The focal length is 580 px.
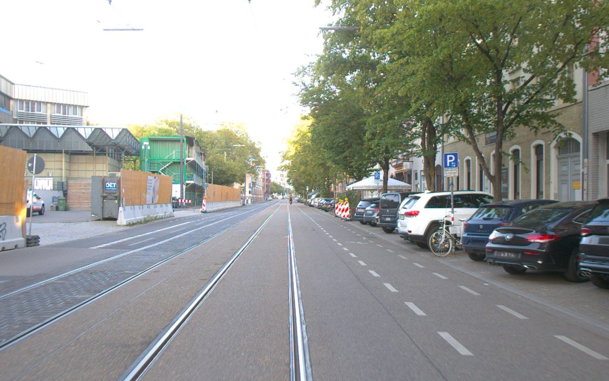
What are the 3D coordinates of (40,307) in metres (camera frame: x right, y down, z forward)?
(-3.70, 1.56, 8.15)

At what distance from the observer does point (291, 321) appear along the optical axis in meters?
7.26

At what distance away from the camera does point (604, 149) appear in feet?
67.4

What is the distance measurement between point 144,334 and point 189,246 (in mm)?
11836

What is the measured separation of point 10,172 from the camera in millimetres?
17881

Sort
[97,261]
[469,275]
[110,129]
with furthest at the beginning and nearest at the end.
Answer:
1. [110,129]
2. [97,261]
3. [469,275]

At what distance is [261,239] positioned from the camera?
21676 millimetres

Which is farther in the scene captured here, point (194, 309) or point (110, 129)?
point (110, 129)

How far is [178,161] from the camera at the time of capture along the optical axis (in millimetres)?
74405

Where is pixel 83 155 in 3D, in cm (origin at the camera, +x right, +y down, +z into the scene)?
(-2777, -417, 7308)

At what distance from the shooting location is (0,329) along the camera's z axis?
6.76 m

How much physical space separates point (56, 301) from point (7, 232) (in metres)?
10.8

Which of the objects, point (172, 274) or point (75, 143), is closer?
point (172, 274)

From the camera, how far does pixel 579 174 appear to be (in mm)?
21950

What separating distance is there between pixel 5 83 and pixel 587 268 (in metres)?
80.7

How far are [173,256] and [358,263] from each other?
489 cm

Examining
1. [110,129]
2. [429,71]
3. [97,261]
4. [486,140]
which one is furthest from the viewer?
[110,129]

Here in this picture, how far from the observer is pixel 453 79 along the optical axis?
18.3 metres

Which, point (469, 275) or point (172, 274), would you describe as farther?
point (469, 275)

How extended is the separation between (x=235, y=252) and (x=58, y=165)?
60.2 m

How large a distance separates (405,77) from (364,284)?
9.33 meters

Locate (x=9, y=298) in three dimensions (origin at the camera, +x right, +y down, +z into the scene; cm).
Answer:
(-439, 154, 865)

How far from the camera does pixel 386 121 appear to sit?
26193 millimetres
